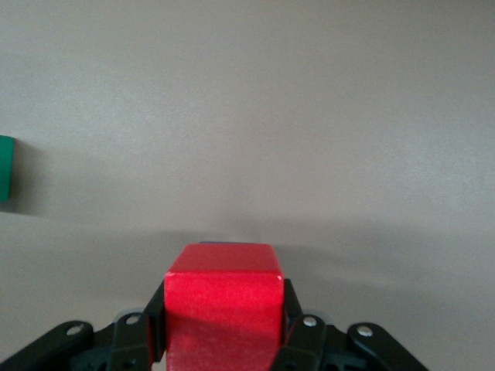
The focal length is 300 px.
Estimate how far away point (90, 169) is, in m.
0.23
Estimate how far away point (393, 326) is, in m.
0.23
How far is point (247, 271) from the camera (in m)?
0.13
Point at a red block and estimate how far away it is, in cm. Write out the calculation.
Position in the image: (224, 287)
Endpoints: (165, 307), (281, 307)
Size in pixels = 281 - 165 = 116 px
Physical size ≈ 5.0 cm
Depth = focal length * physical size / size in pixels = 300 * 5.0 / 116 = 12.9 cm
